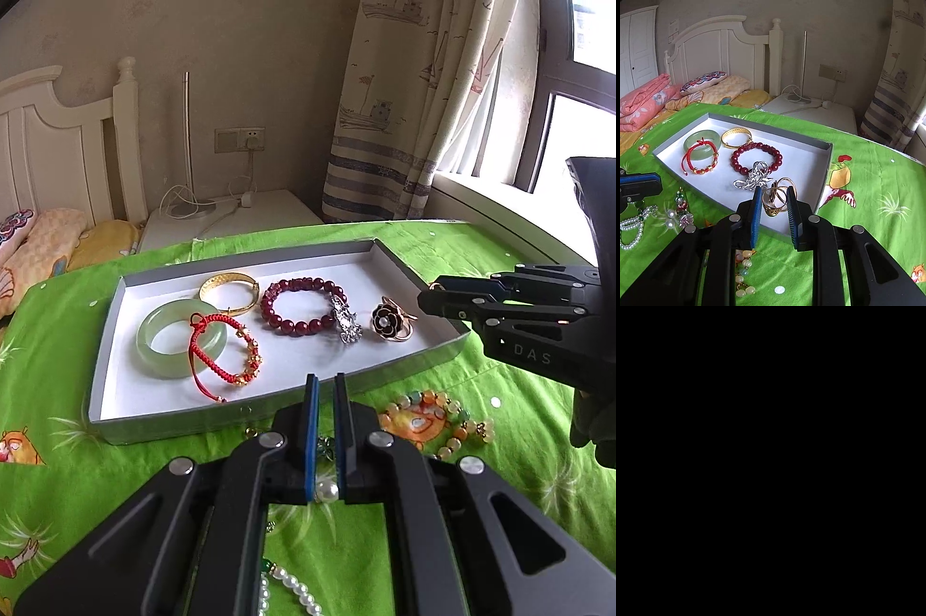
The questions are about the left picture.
The camera's distance to point 213,86 comes out to 28.1 inches.
Out of point 526,335 and point 342,321, the one further from the camera is point 342,321.
The camera is separated from point 280,72 by 29.4 inches.
Point 202,262 sits 11.2 inches from the camera.
